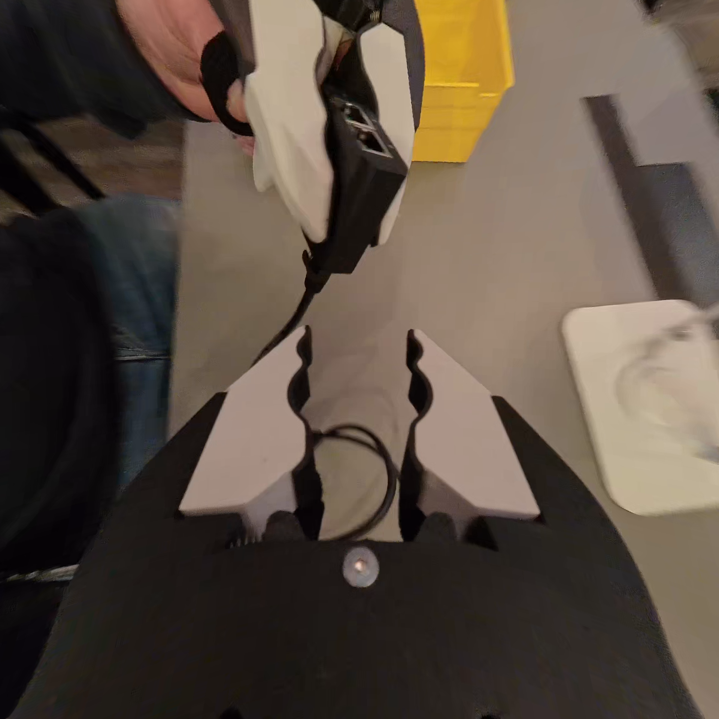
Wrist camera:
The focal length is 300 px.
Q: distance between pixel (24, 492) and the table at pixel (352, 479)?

About 27.3cm, straight-line.

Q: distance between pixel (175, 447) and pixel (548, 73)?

About 68.6cm, straight-line.

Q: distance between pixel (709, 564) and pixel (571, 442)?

About 16.7cm, straight-line.

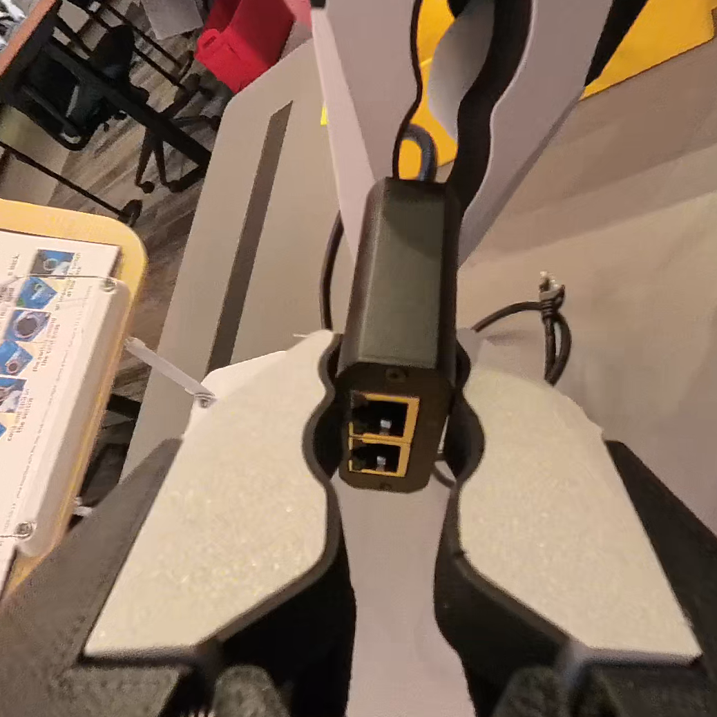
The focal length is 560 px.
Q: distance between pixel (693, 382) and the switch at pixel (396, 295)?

About 26.7cm, straight-line.

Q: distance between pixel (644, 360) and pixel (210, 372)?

About 48.0cm, straight-line.

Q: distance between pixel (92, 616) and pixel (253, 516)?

About 2.2cm, straight-line.

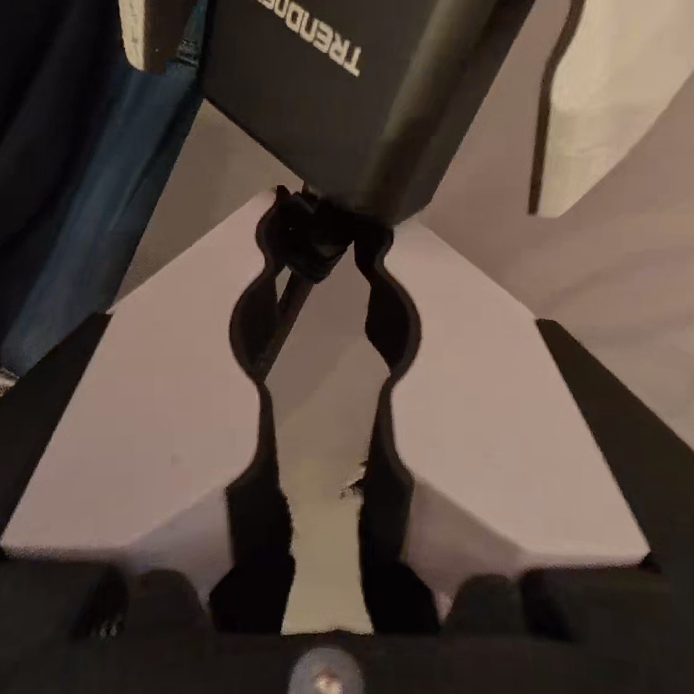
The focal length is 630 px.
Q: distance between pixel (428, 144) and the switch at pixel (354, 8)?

About 2.4cm, straight-line.

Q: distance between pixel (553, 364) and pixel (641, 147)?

About 23.8cm, straight-line.

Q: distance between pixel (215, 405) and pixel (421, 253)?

About 4.7cm, straight-line.

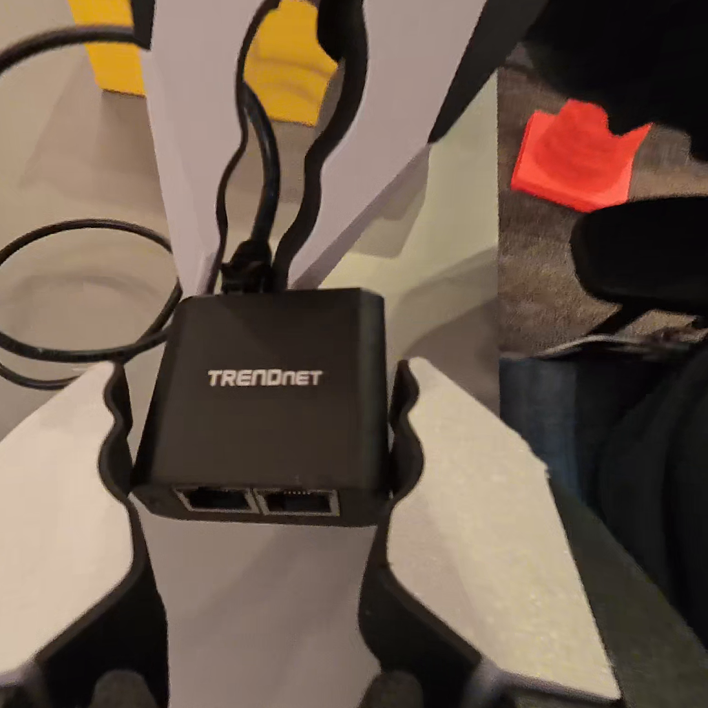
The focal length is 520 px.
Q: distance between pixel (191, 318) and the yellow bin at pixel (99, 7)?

About 37.2cm, straight-line.

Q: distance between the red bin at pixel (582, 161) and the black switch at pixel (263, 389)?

About 156.5cm, straight-line.

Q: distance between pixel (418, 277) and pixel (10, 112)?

About 35.3cm, straight-line.

